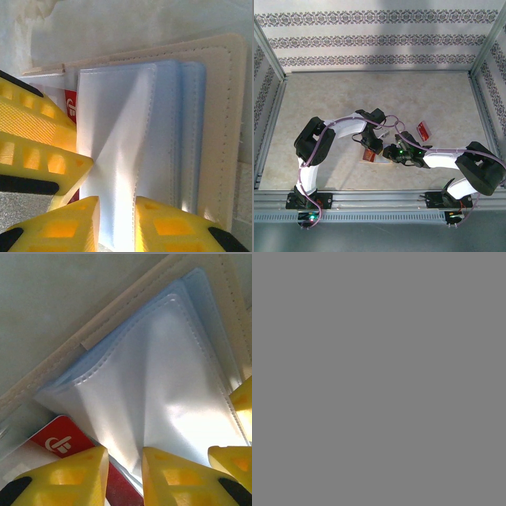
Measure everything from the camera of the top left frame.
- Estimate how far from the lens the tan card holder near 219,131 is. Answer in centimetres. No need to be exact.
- ~8 cm
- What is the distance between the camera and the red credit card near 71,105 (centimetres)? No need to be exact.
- ~12 cm
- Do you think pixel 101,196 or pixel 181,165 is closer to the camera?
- pixel 181,165
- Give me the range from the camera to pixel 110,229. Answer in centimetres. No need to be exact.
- ~11 cm
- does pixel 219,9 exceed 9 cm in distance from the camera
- nope
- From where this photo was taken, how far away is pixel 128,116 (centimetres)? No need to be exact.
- ~9 cm
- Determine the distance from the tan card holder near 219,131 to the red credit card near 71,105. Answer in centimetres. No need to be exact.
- ~8 cm
